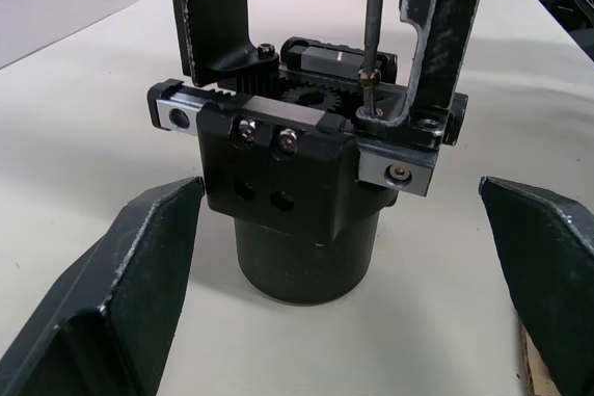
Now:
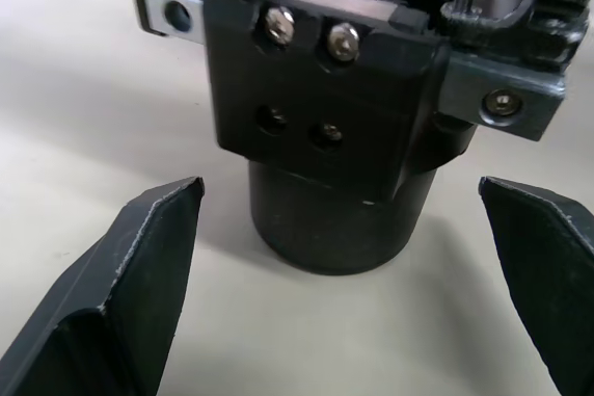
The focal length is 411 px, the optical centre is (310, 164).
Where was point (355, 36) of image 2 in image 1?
[294, 137]
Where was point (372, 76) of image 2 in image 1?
[306, 162]
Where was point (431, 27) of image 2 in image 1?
[351, 122]
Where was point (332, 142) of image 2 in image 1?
[288, 203]
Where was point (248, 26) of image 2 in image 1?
[227, 132]
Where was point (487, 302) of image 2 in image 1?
[428, 322]
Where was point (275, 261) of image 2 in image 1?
[259, 296]
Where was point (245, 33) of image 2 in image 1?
[225, 136]
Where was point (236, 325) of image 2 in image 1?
[227, 348]
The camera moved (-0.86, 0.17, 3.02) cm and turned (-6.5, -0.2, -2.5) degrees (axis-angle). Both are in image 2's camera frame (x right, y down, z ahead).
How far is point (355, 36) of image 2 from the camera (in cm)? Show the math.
Match in image 1: (294, 137)
Lens distortion: small
Without the rotation = (294, 137) rotated by (6.5, 0.2, 2.5) degrees = (297, 89)
Disparity in x = 297 - 355 = -58 px
Pixels from centre = 297 - 310 = -13 px
Depth = (focal length · move right - pixels from centre · move ahead) / disparity = (411 · (-0.86) - (-13) · 3.02) / (-58) = (-353.46 - (-39.26)) / (-58) = -314.2 / (-58) = 5.4 cm
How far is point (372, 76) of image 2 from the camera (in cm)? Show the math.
Match in image 1: (306, 162)
Lens distortion: small
Without the rotation = (306, 162) rotated by (6.5, 0.2, 2.5) degrees = (309, 115)
Disparity in x = 309 - 372 = -63 px
Pixels from centre = 309 - 310 = -1 px
Depth = (focal length · move right - pixels from centre · move ahead) / disparity = (411 · (-0.86) - (-1) · 3.02) / (-63) = (-353.46 - (-3.02)) / (-63) = -350.44 / (-63) = 5.6 cm
